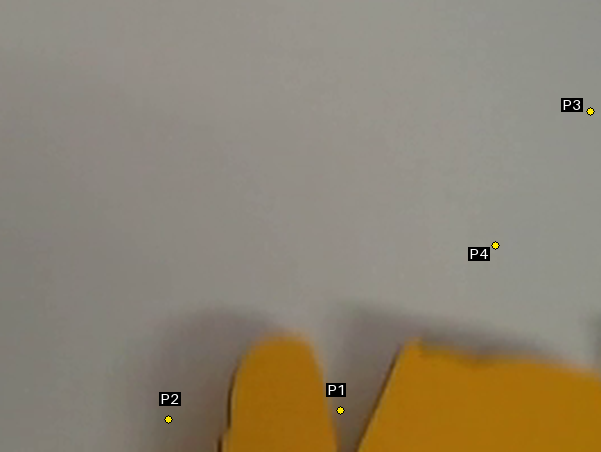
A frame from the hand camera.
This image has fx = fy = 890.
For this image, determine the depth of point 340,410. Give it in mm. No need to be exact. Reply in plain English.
The camera sees point 340,410 at a depth of 229 millimetres.
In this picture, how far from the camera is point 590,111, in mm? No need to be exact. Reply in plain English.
In this image, the depth of point 590,111 is roughly 329 millimetres.
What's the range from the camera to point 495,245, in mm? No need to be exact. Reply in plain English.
The photo places point 495,245 at a depth of 279 millimetres.
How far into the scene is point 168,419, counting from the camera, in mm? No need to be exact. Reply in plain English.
The depth of point 168,419 is 202 millimetres.
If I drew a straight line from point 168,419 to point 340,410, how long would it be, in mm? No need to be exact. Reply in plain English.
The vector from point 168,419 to point 340,410 has a length of 48 millimetres.
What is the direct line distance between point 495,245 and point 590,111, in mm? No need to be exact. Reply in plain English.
Going straight from point 495,245 to point 590,111 covers 79 millimetres.
